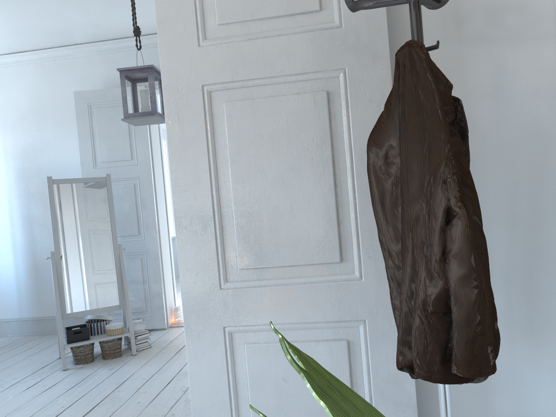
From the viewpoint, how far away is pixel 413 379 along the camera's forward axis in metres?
1.37

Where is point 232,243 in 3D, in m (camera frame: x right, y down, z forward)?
(-0.13, 0.08, 1.43)

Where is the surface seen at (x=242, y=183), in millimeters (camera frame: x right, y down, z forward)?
(-104, -100, 1410)

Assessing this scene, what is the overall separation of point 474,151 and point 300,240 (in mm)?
570

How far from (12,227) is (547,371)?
4.96 meters

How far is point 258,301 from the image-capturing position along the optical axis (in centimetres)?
142

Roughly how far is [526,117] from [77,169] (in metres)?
4.36

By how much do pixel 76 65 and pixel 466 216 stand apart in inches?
186

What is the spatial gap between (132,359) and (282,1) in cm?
318

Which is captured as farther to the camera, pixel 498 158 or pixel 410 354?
pixel 498 158

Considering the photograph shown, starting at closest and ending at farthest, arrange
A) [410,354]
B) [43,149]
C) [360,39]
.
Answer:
[410,354], [360,39], [43,149]

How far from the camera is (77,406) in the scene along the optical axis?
292 cm

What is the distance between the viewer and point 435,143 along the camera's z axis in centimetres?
95

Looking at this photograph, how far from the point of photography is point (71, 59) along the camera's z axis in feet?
15.6

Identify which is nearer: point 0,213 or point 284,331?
point 284,331

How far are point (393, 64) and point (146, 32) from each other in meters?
3.67

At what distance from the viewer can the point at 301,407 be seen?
4.64 feet

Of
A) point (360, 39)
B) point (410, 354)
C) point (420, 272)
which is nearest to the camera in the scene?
point (420, 272)

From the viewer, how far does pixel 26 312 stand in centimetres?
492

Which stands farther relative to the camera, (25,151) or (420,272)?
(25,151)

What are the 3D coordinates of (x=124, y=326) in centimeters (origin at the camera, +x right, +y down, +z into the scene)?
(-133, 94, 418)

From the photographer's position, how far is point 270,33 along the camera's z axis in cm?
138

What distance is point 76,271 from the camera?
3.87 meters
